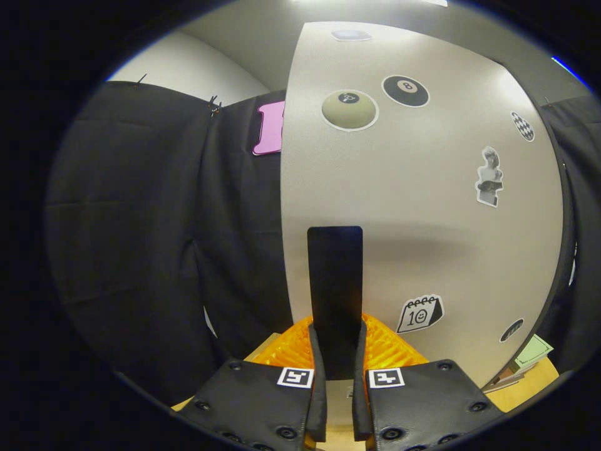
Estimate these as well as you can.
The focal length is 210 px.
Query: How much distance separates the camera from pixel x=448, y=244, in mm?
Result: ~132 mm
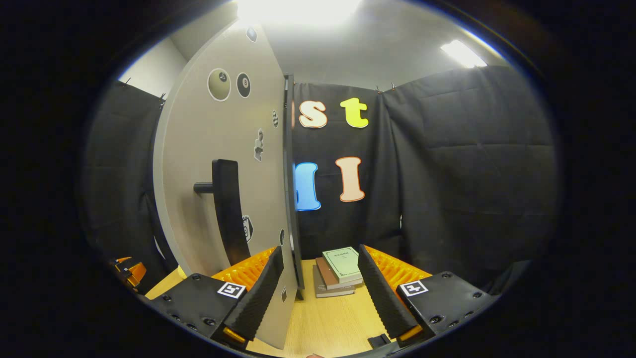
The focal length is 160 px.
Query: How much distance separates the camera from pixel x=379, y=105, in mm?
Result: ~918 mm
